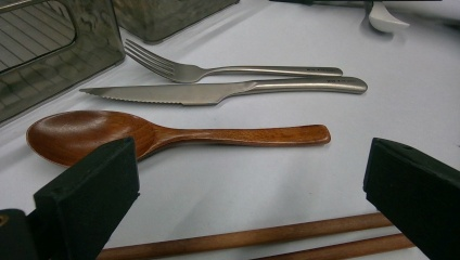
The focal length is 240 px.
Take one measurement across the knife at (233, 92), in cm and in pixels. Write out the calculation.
Actual size: about 21.1 cm
Opposite edges: (107, 98), (366, 86)
Size in pixels = sqrt((366 - 107)^2 + (98 - 86)^2) = 259 px
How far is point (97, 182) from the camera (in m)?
0.062
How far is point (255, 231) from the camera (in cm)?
12.2
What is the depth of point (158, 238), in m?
0.117
